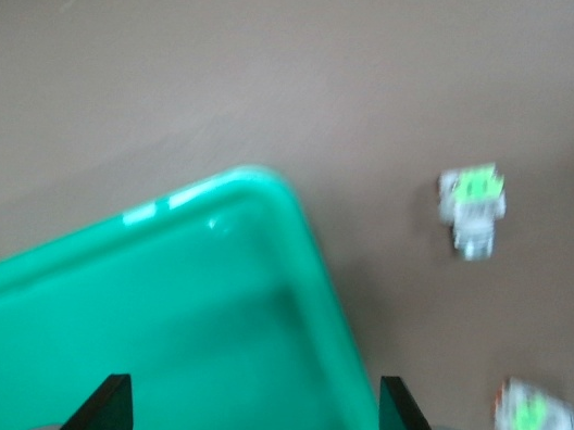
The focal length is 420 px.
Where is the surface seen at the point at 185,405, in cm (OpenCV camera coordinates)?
(-8.3, 15.5, 33.6)

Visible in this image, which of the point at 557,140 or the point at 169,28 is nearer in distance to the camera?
the point at 169,28

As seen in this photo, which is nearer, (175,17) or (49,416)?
(175,17)

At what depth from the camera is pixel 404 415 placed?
12.0 centimetres

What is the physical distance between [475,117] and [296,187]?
14.5 centimetres

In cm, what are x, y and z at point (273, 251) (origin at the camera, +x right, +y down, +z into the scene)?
(-1.0, 2.8, 32.2)

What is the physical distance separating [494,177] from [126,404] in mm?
286

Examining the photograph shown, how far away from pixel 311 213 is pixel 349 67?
0.362 ft

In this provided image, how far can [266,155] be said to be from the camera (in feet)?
1.031

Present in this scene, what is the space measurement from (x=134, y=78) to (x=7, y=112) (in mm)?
95

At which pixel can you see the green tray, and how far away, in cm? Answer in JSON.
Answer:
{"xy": [203, 319], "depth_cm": 32.7}

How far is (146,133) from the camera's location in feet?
1.009

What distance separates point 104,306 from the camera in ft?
1.055

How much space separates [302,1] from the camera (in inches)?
11.89

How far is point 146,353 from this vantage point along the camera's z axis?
32.9 centimetres

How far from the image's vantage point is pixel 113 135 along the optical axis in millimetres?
307

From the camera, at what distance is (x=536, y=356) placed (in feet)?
1.140

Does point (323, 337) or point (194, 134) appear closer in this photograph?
point (194, 134)
